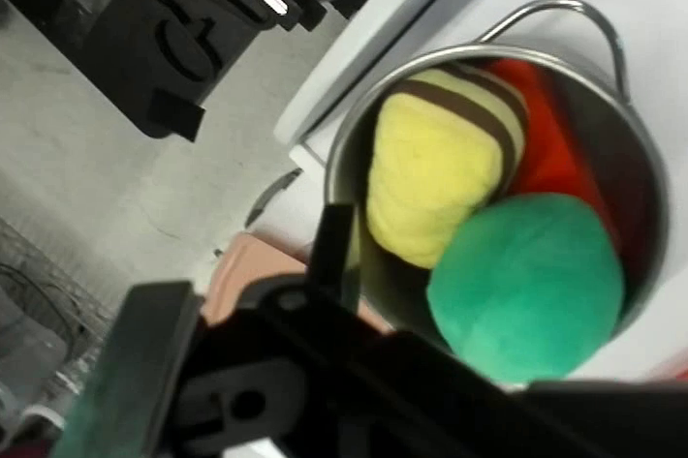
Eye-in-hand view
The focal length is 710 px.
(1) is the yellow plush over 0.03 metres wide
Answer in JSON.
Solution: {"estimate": true}
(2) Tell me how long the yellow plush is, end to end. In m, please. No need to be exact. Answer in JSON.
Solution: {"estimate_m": 0.08}
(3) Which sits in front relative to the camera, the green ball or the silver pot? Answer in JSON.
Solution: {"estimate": "green ball"}
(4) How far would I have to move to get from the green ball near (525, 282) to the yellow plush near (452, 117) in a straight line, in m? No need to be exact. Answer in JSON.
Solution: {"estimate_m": 0.06}
